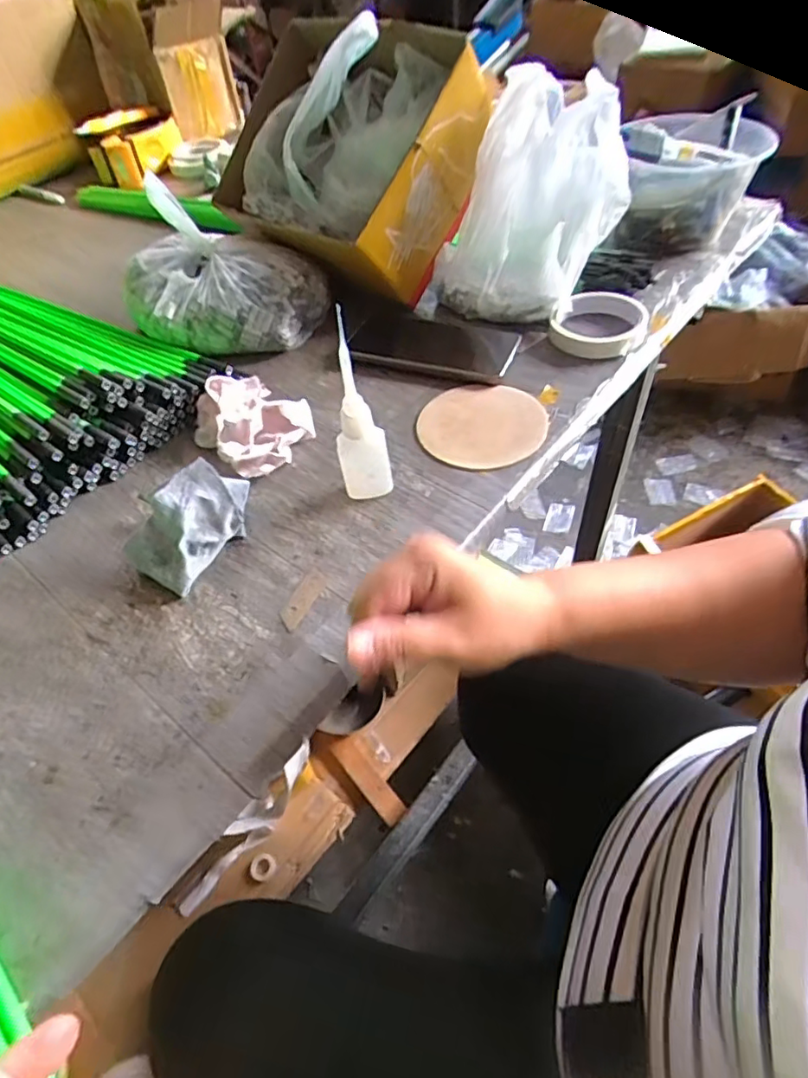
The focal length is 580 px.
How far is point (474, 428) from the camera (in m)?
0.486
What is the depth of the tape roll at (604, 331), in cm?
54.7
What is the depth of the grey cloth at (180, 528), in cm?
41.4
